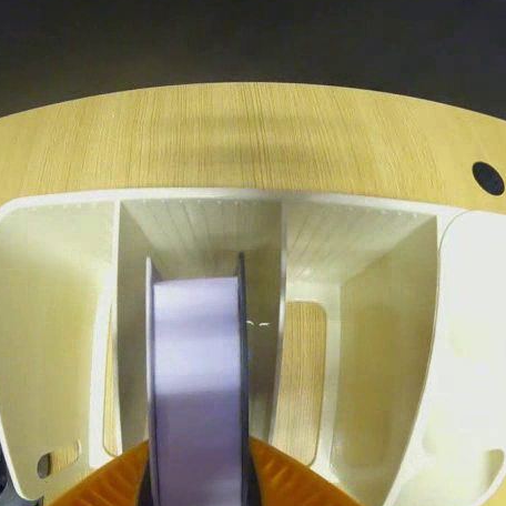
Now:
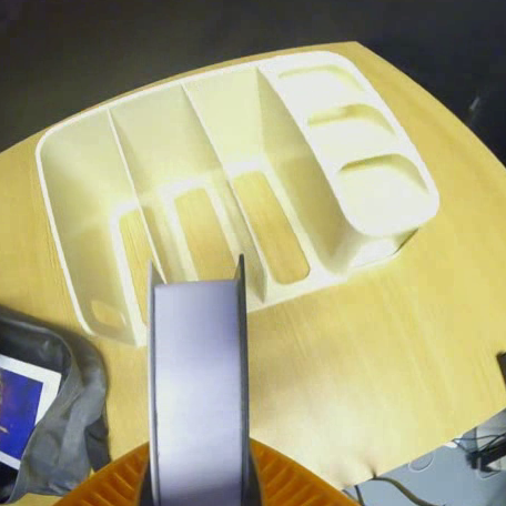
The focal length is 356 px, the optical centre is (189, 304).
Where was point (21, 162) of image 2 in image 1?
[24, 139]
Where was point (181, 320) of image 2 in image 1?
moved
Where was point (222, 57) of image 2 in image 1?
[358, 77]
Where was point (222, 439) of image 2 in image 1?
moved
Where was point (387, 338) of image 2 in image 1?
out of view
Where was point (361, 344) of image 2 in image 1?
out of view
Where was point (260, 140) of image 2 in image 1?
[363, 271]
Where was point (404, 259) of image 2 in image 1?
hidden
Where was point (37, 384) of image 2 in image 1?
out of view
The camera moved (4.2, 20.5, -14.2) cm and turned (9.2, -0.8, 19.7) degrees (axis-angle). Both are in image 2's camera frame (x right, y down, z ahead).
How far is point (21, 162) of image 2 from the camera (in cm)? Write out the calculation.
Match in image 1: (24, 139)
Lens distortion: too large to triangulate
Depth by eye ≈ 57.9 cm
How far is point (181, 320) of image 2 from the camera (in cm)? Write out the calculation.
Match in image 1: it moved, so can't triangulate
Depth by eye ≈ 10.6 cm
